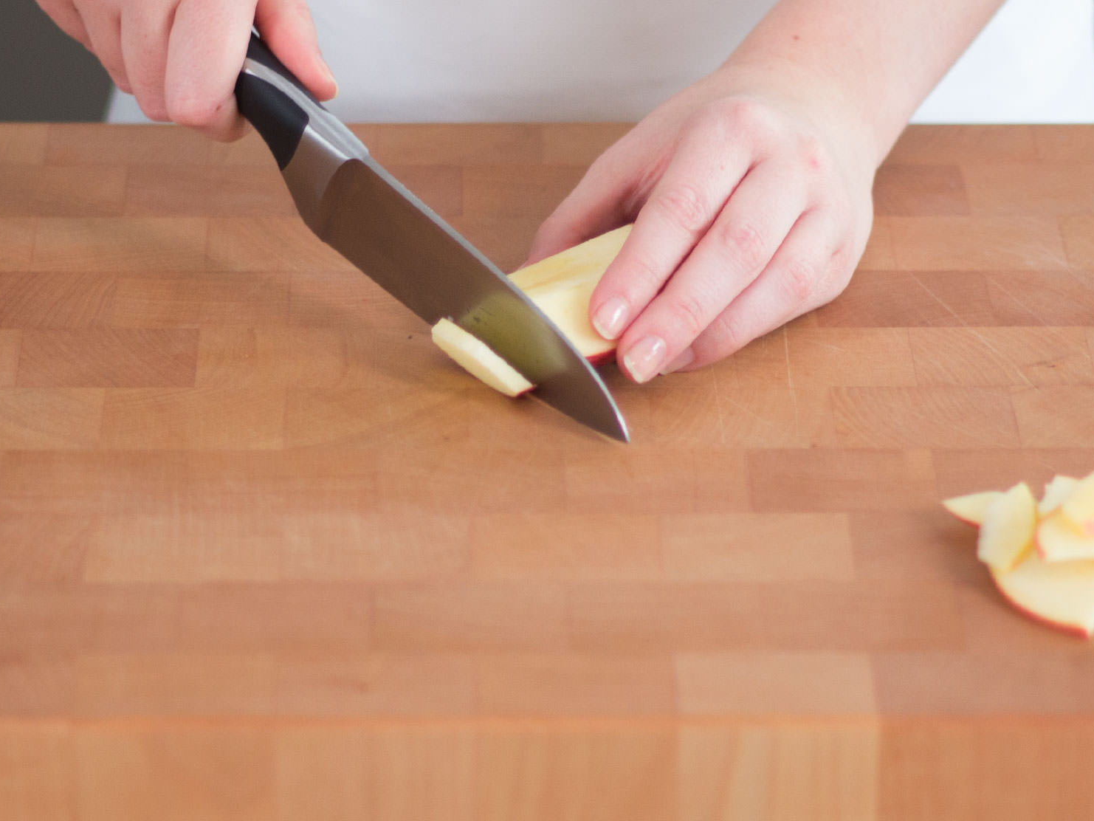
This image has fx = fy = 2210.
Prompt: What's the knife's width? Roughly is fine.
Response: 32 mm.

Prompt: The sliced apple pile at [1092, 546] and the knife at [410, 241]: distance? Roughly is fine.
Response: 262 mm.

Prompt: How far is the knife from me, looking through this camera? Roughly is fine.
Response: 804 mm.

